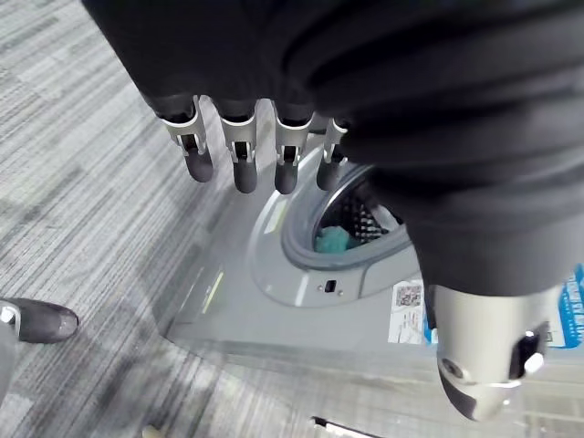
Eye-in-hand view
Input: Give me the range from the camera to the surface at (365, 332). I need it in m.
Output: The camera is 0.274m from the surface at (365, 332).
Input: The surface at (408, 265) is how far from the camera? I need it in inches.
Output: Its depth is about 11.2in.
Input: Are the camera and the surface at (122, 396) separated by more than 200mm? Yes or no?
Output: yes
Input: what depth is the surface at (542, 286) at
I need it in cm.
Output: The surface at (542, 286) sits about 6.5cm away.
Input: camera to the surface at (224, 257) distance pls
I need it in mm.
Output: Looks like 692mm.
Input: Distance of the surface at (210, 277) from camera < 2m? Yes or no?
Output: yes
